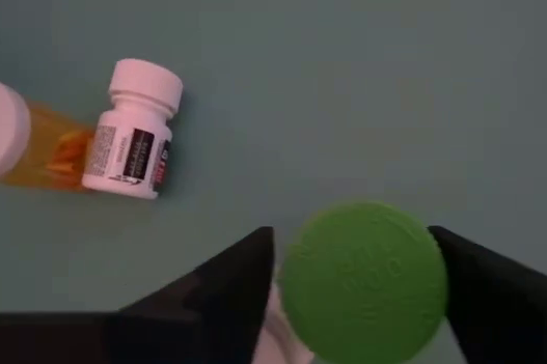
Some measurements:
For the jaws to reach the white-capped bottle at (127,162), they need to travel 0.106 metres left, 0.009 metres up and 0.062 metres forward.
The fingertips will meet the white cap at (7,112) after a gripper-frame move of 0.135 metres left, 0.037 metres up and 0.038 metres forward.
